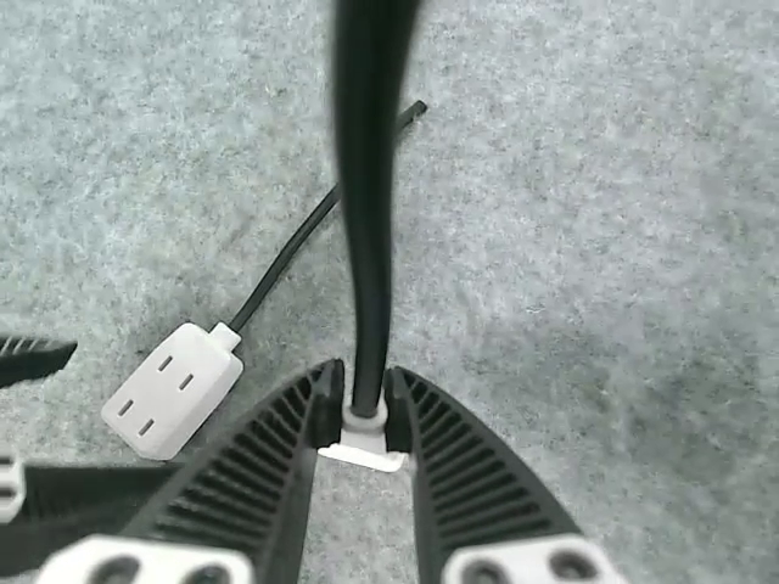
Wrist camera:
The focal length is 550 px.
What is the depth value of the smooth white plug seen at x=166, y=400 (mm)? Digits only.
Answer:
210
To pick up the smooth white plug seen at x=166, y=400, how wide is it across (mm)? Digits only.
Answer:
33
